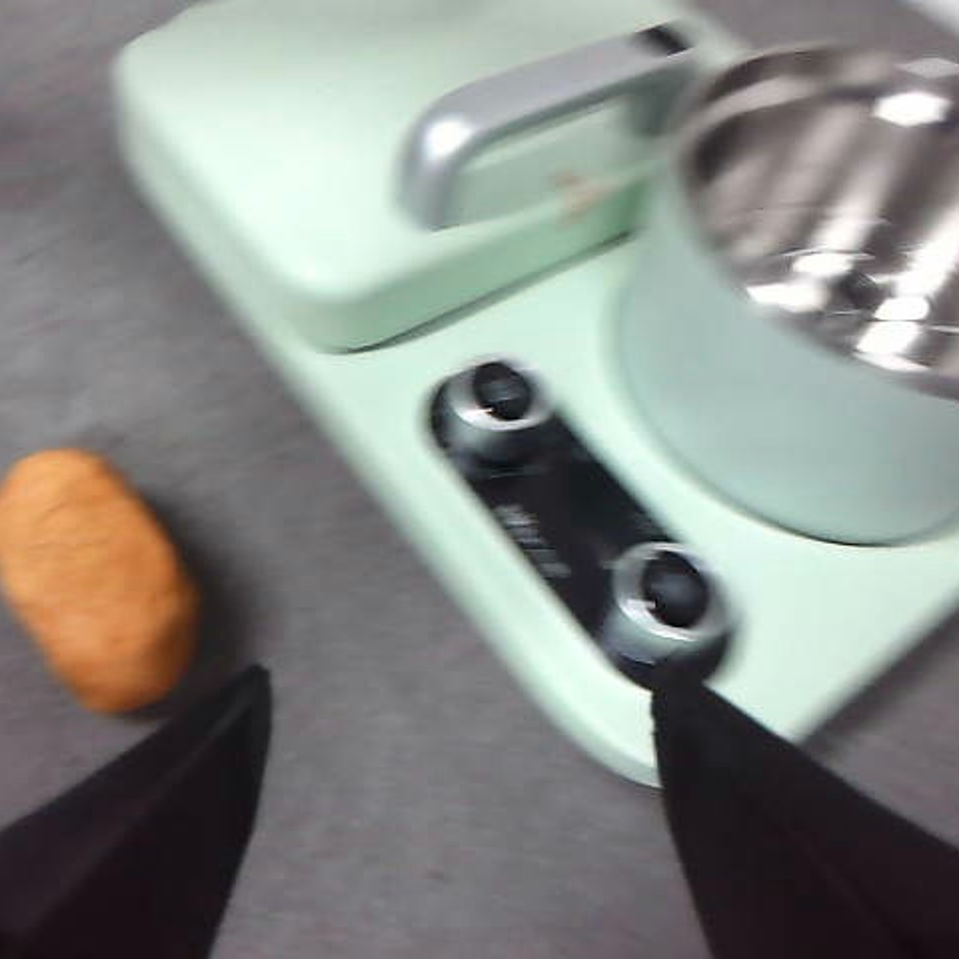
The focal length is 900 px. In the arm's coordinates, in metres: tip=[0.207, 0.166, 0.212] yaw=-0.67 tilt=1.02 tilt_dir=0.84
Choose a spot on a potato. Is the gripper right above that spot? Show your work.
Potato: pixel (90, 576)
Where the gripper would land: (396, 951)
Offset right in the image ≈ -0.104 m
Offset up in the image ≈ 0.095 m
Image right, in the arm's axes = (cos(yaw), sin(yaw)) = (cos(-0.67), sin(-0.67)) = (0.784, -0.621)
Image up, in the arm's axes = (-sin(yaw), cos(yaw)) = (0.621, 0.784)
Move = offset right × image right + offset up × image up = -0.104 × (0.784, -0.621) + 0.095 × (0.621, 0.784) = (-0.023, 0.139) m
New position = tip + move = (0.207, 0.166) + (-0.023, 0.139) = (0.184, 0.305) m
Distance to move = √((-0.023)² + 0.139²) = 0.141 m
Lined up (within 0.02 m)? 0.141 ≥ 0.02, so no
